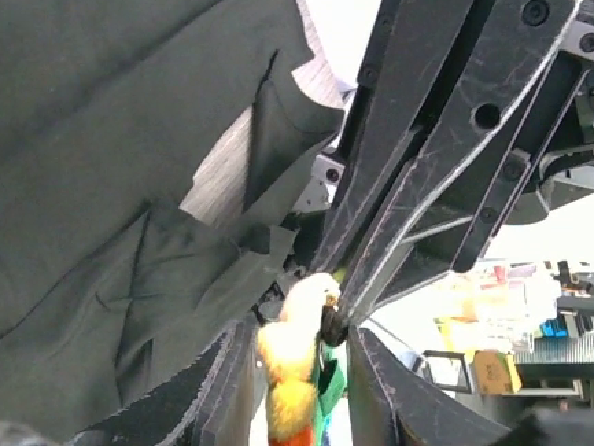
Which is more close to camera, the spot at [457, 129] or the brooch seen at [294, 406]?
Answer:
The brooch seen at [294, 406]
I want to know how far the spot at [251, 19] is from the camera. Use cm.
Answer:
53.4 centimetres
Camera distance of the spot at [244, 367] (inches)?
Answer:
4.5 inches
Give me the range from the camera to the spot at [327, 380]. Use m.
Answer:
0.147 metres
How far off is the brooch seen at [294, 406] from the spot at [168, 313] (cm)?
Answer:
22.8 centimetres
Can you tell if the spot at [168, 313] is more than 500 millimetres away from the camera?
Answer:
Nope
